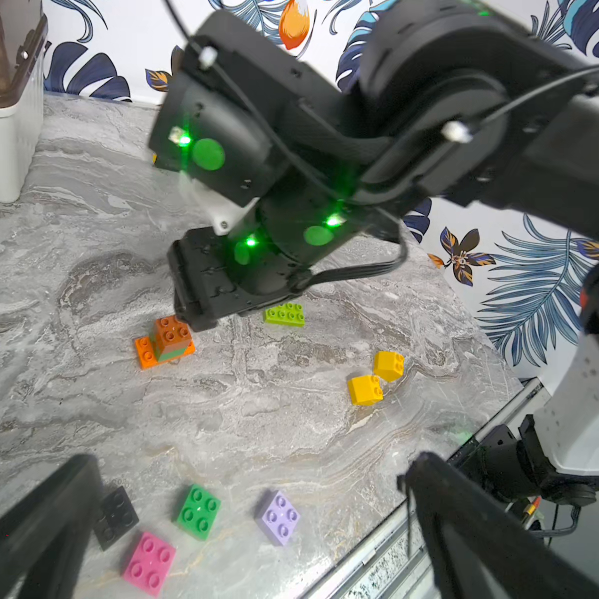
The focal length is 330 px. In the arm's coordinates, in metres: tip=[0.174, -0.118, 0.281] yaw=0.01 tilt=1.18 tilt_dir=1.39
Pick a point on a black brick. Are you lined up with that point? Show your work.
Black brick: at (116, 516)
Spot straight below the gripper: (126, 535)
Offset right in the picture ≈ -0.014 m
Offset up in the picture ≈ 0.011 m
Picture right, in the arm's axes = (cos(yaw), sin(yaw)) = (cos(0.01), sin(0.01)) = (1.000, 0.010)
Picture up, in the arm's axes = (-sin(yaw), cos(yaw)) = (-0.010, 1.000)
Move = offset right × picture right + offset up × picture up = -0.014 × (1.000, 0.010) + 0.011 × (-0.010, 1.000) = (-0.014, 0.011) m
New position = tip + move = (0.174, -0.118) + (-0.014, 0.011) = (0.160, -0.107) m
Length of the move = √((-0.014)² + 0.011²) = 0.018 m
Lined up (within 0.02 m)? 0.018 < 0.02, so yes
